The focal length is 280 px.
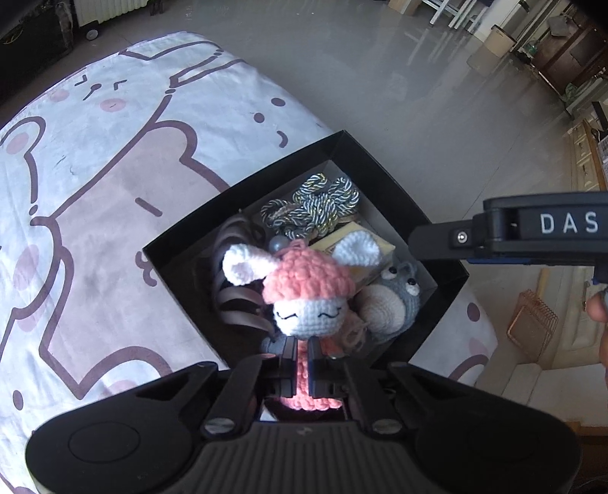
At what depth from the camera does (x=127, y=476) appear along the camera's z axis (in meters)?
0.04

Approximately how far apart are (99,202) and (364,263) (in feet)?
0.83

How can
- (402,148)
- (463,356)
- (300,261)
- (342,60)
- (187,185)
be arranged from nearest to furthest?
(300,261), (187,185), (463,356), (402,148), (342,60)

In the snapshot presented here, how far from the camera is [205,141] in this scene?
266 mm

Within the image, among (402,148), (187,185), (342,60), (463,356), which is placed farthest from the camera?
(342,60)

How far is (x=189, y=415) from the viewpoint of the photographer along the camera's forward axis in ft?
0.22

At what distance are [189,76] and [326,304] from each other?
0.36 metres

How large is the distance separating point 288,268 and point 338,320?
4.1 centimetres

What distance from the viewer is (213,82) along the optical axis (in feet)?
0.98

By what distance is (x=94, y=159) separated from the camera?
0.757ft

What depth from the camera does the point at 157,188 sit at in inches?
9.39

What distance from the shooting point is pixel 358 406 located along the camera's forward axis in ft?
0.23

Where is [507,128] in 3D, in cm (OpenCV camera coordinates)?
(83.0, -60.2, 80.5)

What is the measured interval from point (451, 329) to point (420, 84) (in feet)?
2.77

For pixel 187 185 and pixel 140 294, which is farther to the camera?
pixel 187 185

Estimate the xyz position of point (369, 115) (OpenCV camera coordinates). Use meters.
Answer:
(0.159, -0.384, 0.584)

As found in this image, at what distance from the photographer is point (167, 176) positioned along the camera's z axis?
0.802ft

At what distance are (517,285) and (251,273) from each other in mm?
673

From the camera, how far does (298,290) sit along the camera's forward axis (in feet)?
0.51

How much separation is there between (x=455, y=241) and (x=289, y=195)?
171 millimetres

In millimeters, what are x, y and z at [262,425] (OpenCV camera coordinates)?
(-9, 35, 60)

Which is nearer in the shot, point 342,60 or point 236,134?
point 236,134

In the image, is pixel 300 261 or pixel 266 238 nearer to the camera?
pixel 300 261
